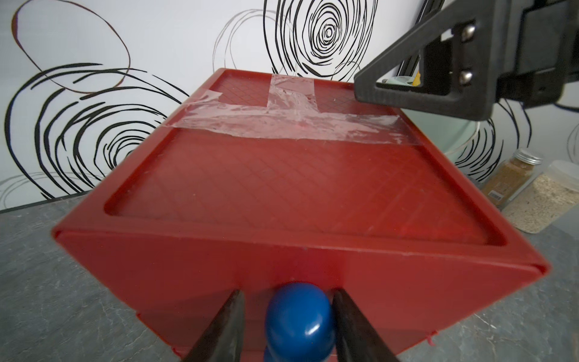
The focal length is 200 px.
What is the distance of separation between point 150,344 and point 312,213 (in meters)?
0.265

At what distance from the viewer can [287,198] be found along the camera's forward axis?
0.314ft

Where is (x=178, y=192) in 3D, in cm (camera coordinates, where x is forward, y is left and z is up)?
(9.2, 5.0, -0.4)

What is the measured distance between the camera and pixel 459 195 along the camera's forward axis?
10.8 centimetres

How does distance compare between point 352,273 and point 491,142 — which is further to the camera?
point 491,142

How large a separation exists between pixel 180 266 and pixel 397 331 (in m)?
0.124

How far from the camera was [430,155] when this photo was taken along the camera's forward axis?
0.130m

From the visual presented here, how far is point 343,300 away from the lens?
0.274ft

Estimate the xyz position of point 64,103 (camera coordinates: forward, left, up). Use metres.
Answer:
(0.329, 0.362, 0.120)

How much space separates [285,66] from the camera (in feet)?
1.592

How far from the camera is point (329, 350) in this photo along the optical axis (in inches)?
2.98

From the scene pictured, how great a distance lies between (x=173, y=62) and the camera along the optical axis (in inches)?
14.72

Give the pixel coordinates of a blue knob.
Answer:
[299,317]

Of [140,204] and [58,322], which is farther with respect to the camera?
[58,322]

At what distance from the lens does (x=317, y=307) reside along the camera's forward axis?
77 millimetres

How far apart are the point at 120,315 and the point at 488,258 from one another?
1.133ft

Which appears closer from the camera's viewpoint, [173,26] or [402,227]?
[402,227]

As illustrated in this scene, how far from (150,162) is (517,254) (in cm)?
16.6
